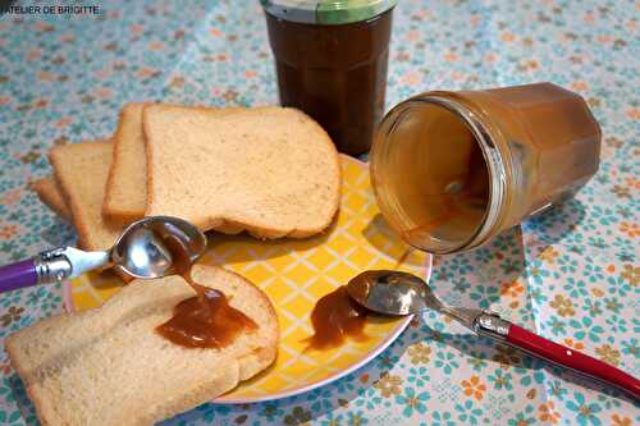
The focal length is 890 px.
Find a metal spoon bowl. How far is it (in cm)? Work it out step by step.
Pixel: (152, 248)
Opposite edges: (112, 259), (201, 232)
Apparent size = √((201 - 112)² + (259 - 232)²) = 93 px
True size ≈ 4.5 cm
Depth = focal length · true size / apparent size = 890 · 4.5 / 93 = 43.1 cm
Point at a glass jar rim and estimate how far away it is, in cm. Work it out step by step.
Pixel: (487, 154)
Opposite edges: (424, 94), (489, 234)
Apparent size = √((489 - 424)² + (234 - 94)²) = 154 px
True size ≈ 7.2 cm
Depth = focal length · true size / apparent size = 890 · 7.2 / 154 = 41.6 cm
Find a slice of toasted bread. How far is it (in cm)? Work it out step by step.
Pixel: (242, 169)
Opposite edges: (147, 151), (339, 189)
Apparent size = √((339 - 147)² + (189 - 151)²) = 196 px
True size ≈ 10.7 cm
Depth = focal length · true size / apparent size = 890 · 10.7 / 196 = 48.6 cm
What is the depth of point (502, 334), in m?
0.41
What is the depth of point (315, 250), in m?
0.47
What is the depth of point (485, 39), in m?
0.64
